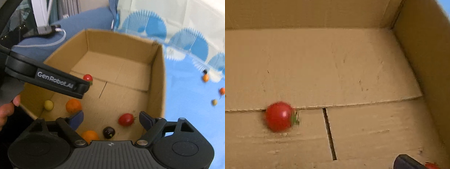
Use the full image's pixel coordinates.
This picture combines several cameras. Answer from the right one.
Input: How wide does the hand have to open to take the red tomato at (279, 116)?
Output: 3.3 cm.
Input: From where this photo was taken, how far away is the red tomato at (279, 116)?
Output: 27.3 cm.
